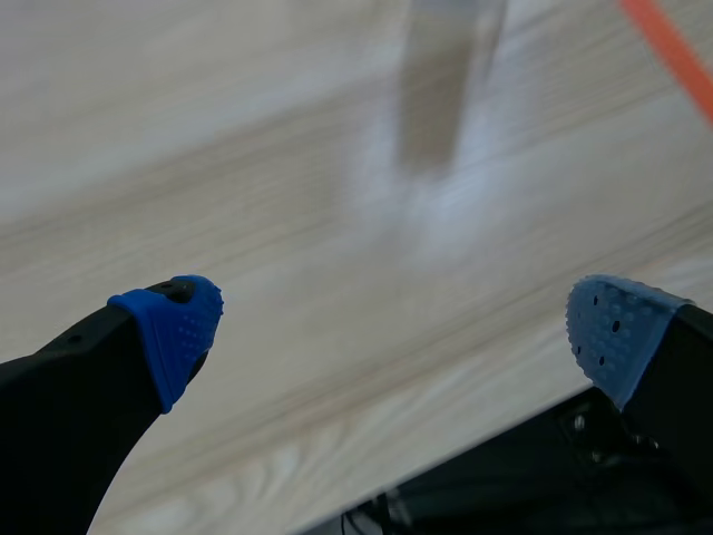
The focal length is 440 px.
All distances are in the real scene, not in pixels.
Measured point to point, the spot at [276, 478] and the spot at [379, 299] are 9.7 cm apart.
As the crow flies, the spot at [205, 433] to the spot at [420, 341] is 11.1 cm.
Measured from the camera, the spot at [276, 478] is 20.3 cm away.
